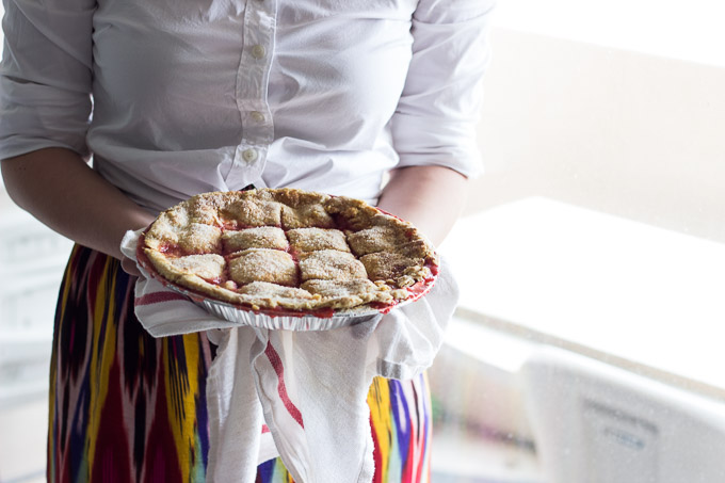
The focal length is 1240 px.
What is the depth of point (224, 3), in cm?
109.7
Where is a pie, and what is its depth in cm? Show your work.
Pixel: (289, 253)
Edges: (140, 240), (436, 263)
Apparent span = √((436 − 140)² + (263 − 240)²) = 297 px
Physical span ≈ 24.4 cm
Distance = focal length × physical span / apparent span = 1240 × 24.4 / 297 = 101.9 cm
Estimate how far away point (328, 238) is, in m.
1.061
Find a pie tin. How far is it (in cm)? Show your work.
Pixel: (271, 316)
Edges: (141, 271), (424, 294)
Apparent span = √((424 − 141)² + (294 − 271)²) = 284 px
Physical span ≈ 21.6 cm
Distance = focal length × physical span / apparent span = 1240 × 21.6 / 284 = 94.3 cm
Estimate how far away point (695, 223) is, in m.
1.547
